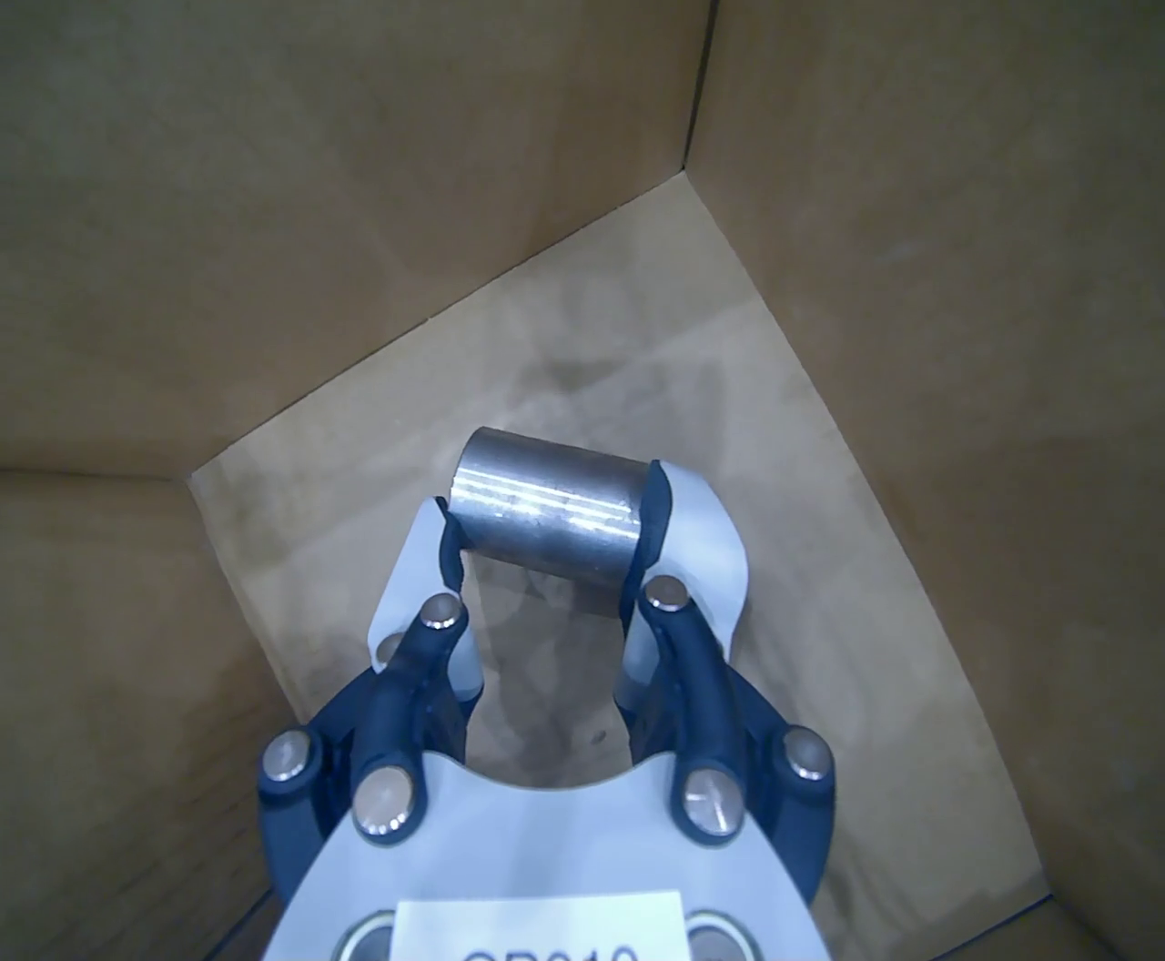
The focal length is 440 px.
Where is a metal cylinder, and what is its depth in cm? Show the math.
Pixel: (540, 505)
Opposite edges: (532, 568), (559, 444)
Apparent span = sqrt((559 - 532)^2 + (568 - 444)^2) = 127 px
True span ≈ 3.5 cm
Distance = focal length * true span / apparent span = 440 * 3.5 / 127 = 12.1 cm
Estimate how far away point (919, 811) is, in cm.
13.4
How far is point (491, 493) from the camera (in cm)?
11.5
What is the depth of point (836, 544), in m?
0.14
